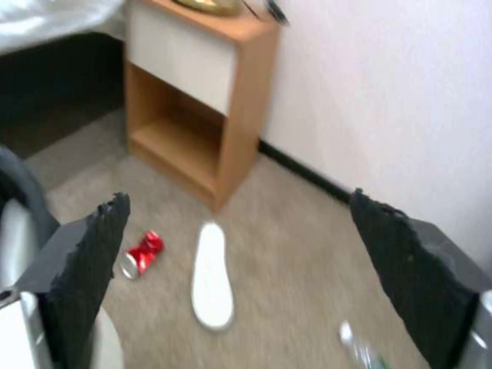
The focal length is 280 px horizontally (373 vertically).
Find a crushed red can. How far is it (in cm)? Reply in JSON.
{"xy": [141, 256], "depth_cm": 75.0}
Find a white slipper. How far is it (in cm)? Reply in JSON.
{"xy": [211, 289], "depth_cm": 73.4}
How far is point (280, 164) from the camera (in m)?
1.204
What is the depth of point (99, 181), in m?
0.951
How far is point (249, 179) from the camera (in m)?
1.111
